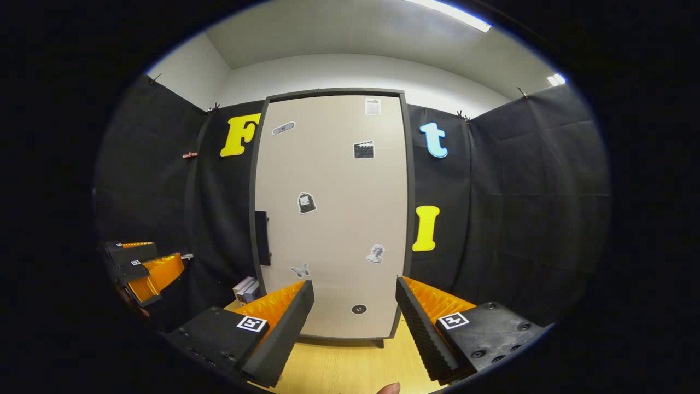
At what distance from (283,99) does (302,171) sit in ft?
0.781

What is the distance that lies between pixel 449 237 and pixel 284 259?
89.1cm

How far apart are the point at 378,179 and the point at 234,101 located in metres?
1.189

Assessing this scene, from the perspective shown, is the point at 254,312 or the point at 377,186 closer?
the point at 254,312

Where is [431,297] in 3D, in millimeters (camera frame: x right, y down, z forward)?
(54, 74, 91)

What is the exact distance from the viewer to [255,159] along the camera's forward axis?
34.9 centimetres

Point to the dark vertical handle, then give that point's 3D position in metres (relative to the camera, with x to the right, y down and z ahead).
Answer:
(262, 238), at (-0.187, 0.089, 0.326)

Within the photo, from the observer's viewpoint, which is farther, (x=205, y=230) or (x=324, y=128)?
(x=205, y=230)

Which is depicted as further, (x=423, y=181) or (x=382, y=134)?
(x=423, y=181)

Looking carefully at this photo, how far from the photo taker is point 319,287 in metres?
0.344

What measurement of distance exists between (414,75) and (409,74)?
4.4 cm

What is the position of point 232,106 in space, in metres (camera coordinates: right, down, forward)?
(-0.760, -0.689, 0.768)

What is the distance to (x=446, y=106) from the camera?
925mm

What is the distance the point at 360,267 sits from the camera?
34.1cm

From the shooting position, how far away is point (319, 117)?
343 mm

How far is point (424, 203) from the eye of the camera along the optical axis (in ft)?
2.847

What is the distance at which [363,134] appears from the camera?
339 mm

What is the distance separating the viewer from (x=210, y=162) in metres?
0.753
